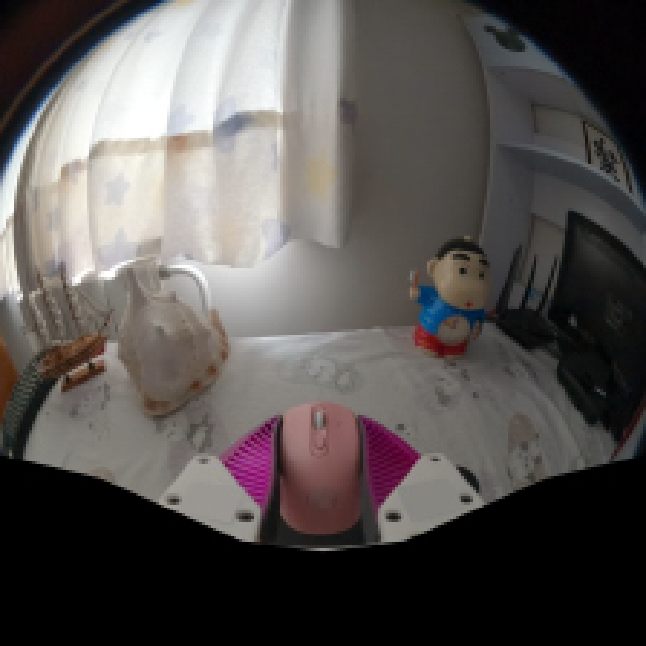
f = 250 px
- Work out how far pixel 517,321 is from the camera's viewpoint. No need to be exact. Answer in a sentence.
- Looking through the camera, pixel 517,321 is about 54 centimetres away.
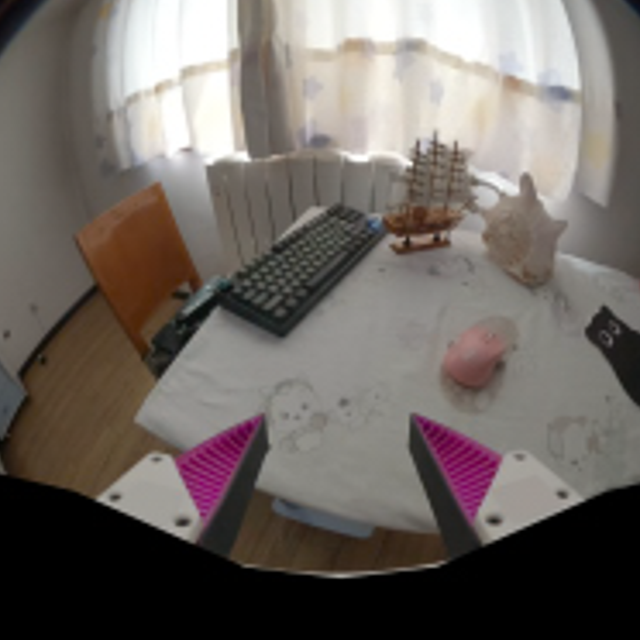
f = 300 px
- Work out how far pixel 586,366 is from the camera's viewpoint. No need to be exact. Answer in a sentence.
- Looking through the camera, pixel 586,366 is about 32 centimetres away.
